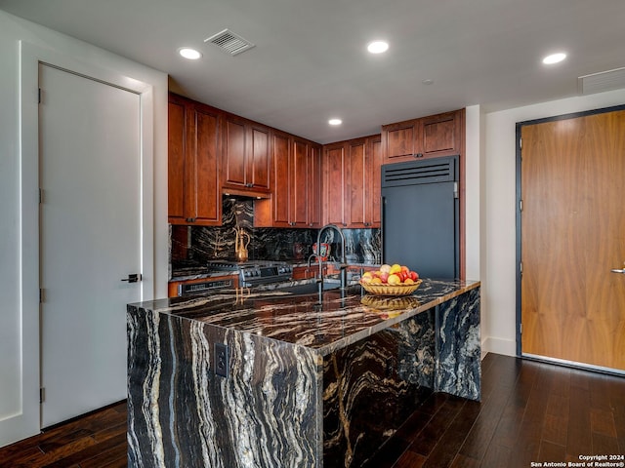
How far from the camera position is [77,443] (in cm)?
212

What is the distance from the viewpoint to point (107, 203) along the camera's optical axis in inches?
99.7

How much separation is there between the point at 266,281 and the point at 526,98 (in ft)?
9.89

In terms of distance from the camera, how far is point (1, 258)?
2.06 meters

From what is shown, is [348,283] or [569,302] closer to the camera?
[348,283]

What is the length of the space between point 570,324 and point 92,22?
4419 mm

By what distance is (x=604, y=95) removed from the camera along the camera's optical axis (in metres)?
3.21

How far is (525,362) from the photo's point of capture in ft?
11.4

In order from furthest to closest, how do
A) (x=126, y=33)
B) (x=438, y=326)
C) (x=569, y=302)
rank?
(x=569, y=302)
(x=438, y=326)
(x=126, y=33)

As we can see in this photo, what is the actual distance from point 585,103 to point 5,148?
4445 millimetres

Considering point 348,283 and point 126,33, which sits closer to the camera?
point 126,33

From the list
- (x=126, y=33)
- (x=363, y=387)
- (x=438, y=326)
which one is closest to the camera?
(x=363, y=387)

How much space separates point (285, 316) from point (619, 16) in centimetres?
250

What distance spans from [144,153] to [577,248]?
12.5 ft

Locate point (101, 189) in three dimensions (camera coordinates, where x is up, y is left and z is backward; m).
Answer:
(0.31, 1.45, -2.50)

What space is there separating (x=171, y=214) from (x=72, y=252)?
2.97ft

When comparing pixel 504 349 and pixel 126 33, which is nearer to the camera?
pixel 126 33

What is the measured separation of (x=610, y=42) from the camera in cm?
235

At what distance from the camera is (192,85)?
3.06 metres

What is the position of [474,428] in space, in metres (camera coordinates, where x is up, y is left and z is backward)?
(-1.22, -1.01, -2.27)

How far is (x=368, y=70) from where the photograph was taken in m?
2.78

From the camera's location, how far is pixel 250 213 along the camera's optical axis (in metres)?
4.50

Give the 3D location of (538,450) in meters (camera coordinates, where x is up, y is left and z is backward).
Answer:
(-1.21, -1.26, -2.02)
